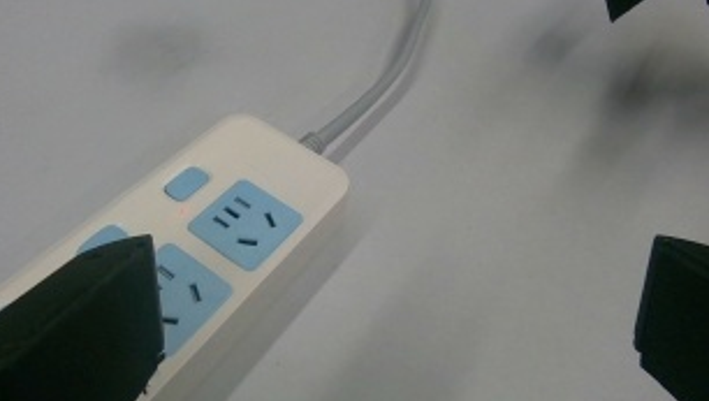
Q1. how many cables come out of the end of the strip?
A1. there is one cable coming out of it.

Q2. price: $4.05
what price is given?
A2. the price given is $4.05.

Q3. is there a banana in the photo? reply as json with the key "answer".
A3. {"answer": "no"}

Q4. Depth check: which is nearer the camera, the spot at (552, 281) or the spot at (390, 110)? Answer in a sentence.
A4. In this photo, of the spot at (552, 281) and the spot at (390, 110), the one closer to the camera is the spot at (552, 281).

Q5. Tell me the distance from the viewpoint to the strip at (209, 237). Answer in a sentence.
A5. The strip at (209, 237) sits 196 millimeters from the camera.

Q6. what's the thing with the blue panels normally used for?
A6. plugging in several electrical devices

